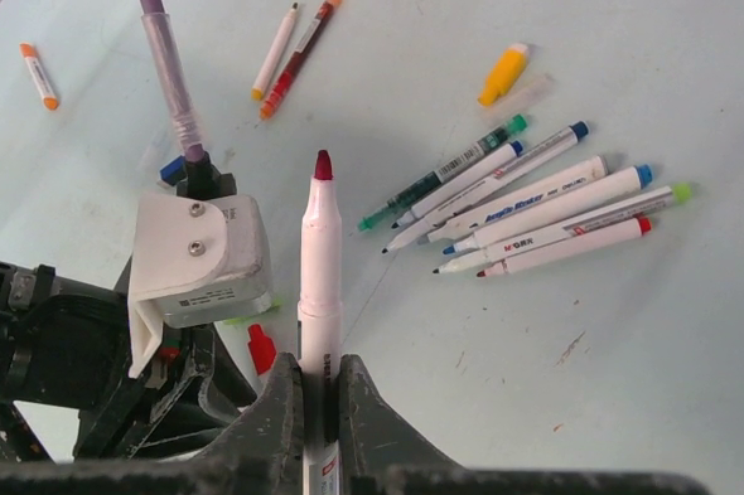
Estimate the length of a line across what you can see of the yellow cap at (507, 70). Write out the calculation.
Physical span ≈ 4.3 cm
Edges: (484, 106), (525, 44)
Span in the image = sqrt((525 - 484)^2 + (106 - 44)^2) = 74 px
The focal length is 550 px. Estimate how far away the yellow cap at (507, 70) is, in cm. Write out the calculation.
Depth = focal length * physical span / span in the image = 550 * 4.3 / 74 = 32.0 cm
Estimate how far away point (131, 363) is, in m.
0.219
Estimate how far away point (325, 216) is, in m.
0.110
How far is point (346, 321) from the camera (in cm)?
33.4
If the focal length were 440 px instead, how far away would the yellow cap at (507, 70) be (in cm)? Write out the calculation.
Depth = focal length * physical span / span in the image = 440 * 4.3 / 74 = 25.6 cm
